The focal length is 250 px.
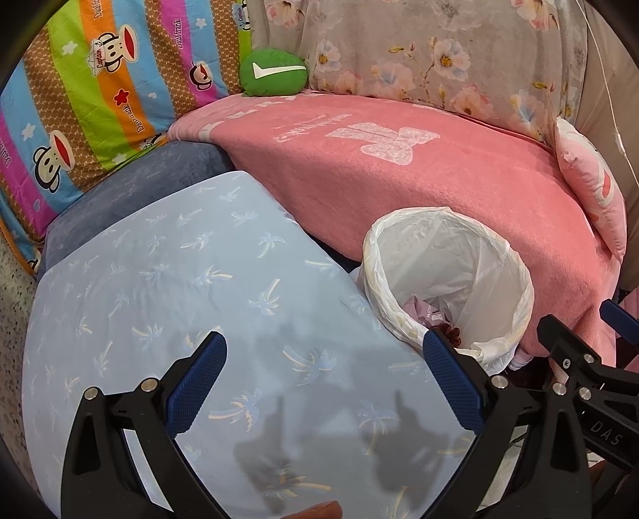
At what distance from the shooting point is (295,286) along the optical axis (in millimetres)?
285

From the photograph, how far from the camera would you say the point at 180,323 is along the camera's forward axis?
24.9 centimetres

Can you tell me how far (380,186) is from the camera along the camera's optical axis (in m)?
0.420

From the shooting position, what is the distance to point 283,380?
210mm

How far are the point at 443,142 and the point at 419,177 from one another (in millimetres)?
241

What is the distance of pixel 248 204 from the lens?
0.407 m

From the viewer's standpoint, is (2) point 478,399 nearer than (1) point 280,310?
Yes

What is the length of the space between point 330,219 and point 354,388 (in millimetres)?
401

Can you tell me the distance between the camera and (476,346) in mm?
204

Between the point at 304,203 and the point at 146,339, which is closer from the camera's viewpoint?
the point at 146,339

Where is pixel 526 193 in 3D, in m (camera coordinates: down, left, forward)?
(-0.141, -0.414, 0.366)

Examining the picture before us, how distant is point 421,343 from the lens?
21.3 cm

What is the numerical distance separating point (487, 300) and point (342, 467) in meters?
0.328

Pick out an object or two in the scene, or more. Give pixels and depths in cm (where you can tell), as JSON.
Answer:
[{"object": "grey-blue cushion", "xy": [139, 187], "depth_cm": 55.3}, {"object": "green round cushion", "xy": [273, 72], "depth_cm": 92.3}, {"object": "floral pillow", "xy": [440, 51]}, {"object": "pink blanket", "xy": [399, 179], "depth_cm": 39.5}, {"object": "striped monkey-print quilt", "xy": [99, 79]}, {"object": "light blue pillow", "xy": [191, 287], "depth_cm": 28.6}]

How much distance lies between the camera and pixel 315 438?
171 mm

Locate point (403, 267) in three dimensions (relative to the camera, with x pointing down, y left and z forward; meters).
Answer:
(0.010, -0.140, 0.424)

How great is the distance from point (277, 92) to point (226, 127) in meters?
0.538
